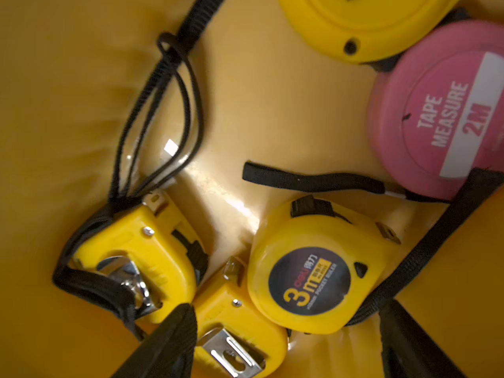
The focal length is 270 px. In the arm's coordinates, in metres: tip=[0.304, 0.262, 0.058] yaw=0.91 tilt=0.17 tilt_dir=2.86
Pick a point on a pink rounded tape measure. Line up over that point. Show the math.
Pink rounded tape measure: pixel (461, 105)
Spot straight below the gripper: (290, 274)
Offset right in the image ≈ 0.061 m
Offset up in the image ≈ 0.069 m
Image right, in the arm's axes = (cos(yaw), sin(yaw)) = (cos(0.91), sin(0.91)) = (0.614, 0.790)
Image up, in the arm's axes = (-sin(yaw), cos(yaw)) = (-0.790, 0.614)
Move = offset right × image right + offset up × image up = 0.061 × (0.614, 0.790) + 0.069 × (-0.790, 0.614) = (-0.017, 0.091) m
New position = tip + move = (0.304, 0.262) + (-0.017, 0.091) = (0.287, 0.353) m
Length of the move = √((-0.017)² + 0.091²) = 0.093 m
Lined up to begin with (within 0.02 m)? 0.093 ≥ 0.02, so no
